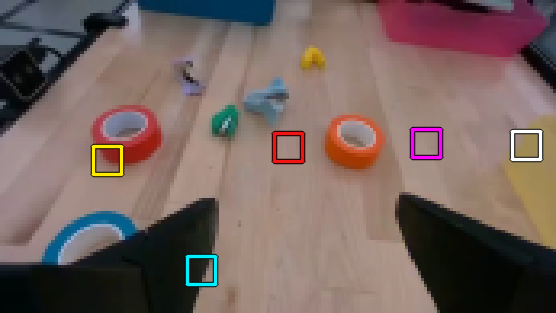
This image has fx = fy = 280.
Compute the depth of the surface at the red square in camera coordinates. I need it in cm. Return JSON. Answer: {"estimate_cm": 31.6}
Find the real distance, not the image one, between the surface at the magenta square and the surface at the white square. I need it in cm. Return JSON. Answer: {"estimate_cm": 9.4}
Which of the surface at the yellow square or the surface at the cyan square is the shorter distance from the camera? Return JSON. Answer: {"estimate": "surface at the cyan square"}
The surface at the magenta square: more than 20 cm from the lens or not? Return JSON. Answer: {"estimate": true}
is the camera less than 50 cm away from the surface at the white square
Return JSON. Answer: {"estimate": true}
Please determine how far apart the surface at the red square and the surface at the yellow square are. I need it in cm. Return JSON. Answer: {"estimate_cm": 18.6}
